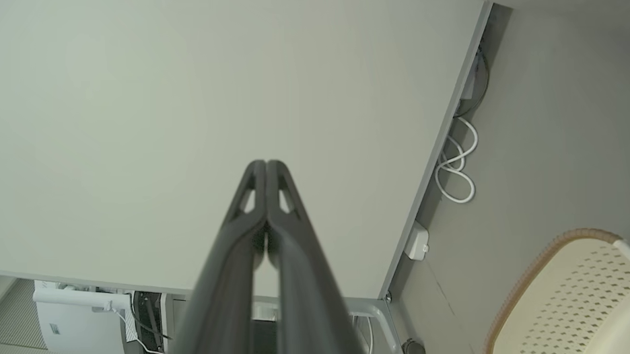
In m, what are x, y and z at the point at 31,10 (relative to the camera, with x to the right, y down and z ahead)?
(-0.564, -0.332, 0.555)

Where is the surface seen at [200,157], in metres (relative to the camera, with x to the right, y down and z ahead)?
(-0.280, -0.046, 0.777)

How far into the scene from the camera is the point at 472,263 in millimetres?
824

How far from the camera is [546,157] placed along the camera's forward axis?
641 mm

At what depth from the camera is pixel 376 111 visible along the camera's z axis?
0.78m

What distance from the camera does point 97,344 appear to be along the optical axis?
119.2cm

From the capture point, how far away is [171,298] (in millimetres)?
1154

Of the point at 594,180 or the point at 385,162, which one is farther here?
the point at 385,162

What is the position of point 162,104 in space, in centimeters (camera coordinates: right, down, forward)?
(-34.2, -16.2, 69.7)

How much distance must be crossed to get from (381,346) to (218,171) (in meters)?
0.89

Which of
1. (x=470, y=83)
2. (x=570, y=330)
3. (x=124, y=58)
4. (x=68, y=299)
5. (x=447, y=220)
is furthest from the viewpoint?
(x=68, y=299)

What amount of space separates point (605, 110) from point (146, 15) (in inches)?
31.90

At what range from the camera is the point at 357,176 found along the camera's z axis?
2.847 ft

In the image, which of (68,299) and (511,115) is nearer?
(511,115)

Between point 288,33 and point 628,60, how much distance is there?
548mm

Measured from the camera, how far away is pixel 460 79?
0.78 meters

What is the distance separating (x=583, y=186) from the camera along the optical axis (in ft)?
1.88

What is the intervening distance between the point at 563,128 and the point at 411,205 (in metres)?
0.40

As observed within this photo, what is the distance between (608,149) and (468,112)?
1.149ft

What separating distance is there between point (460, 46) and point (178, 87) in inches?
24.36

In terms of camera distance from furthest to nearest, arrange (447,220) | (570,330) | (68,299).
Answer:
(68,299) > (447,220) > (570,330)

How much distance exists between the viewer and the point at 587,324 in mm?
509

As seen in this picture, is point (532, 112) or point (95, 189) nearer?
point (532, 112)
